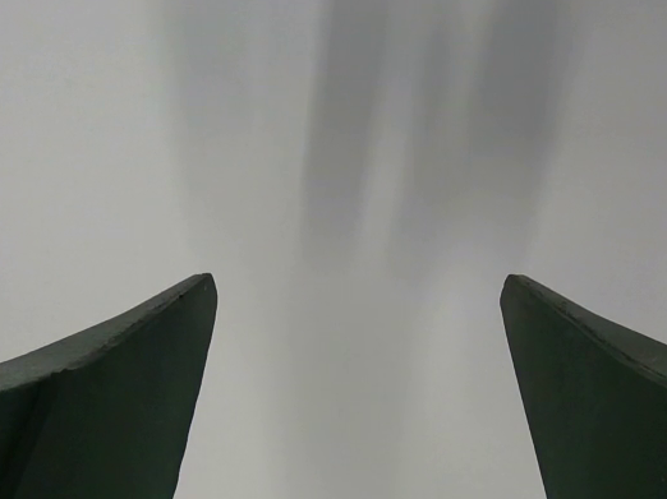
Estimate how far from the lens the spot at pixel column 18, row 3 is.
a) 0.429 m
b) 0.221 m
b
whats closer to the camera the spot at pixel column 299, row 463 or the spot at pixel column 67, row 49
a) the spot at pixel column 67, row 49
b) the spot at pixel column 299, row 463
a
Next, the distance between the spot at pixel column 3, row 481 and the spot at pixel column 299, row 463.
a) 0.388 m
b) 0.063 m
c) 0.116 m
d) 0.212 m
d
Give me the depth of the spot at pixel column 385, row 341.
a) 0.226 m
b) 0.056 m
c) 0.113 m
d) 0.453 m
a
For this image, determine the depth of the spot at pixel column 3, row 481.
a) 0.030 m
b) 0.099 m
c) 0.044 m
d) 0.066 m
d
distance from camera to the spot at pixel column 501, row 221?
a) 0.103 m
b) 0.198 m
b
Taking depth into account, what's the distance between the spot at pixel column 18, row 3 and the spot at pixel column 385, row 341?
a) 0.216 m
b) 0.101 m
a
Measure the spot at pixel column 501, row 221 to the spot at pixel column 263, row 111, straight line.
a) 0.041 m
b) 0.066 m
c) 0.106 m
c
